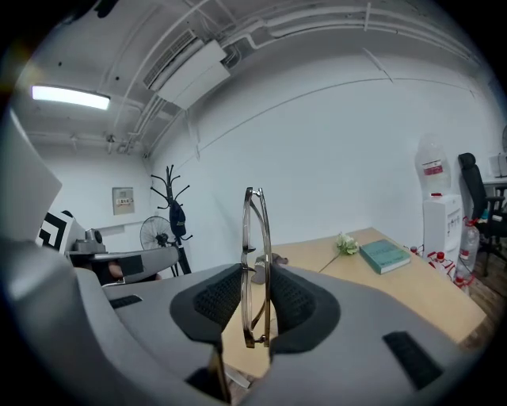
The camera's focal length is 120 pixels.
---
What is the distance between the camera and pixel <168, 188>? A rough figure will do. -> 45 inches.
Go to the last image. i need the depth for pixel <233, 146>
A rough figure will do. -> I'd say 61 inches.
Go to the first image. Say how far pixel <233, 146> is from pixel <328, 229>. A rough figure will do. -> It's about 60 inches.
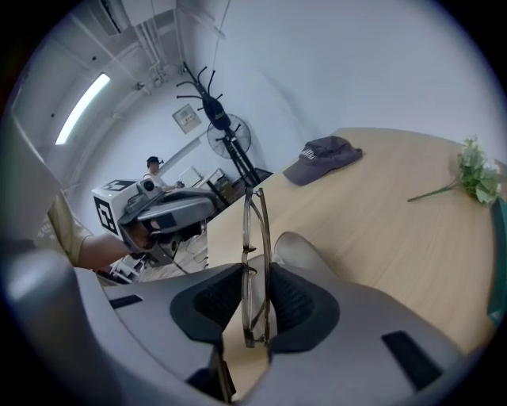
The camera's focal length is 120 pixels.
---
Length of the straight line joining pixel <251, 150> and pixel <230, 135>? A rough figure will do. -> About 71 inches apart.
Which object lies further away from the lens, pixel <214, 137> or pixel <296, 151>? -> Pixel <214, 137> is farther.
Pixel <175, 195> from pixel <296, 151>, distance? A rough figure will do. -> ~60 inches
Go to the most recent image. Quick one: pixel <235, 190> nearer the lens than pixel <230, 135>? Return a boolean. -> False
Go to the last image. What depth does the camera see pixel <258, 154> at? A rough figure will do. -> 102 inches from the camera.
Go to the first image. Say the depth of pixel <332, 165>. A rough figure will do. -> Its depth is about 41 inches.
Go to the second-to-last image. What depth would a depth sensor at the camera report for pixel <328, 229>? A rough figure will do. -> Its depth is about 42 inches.
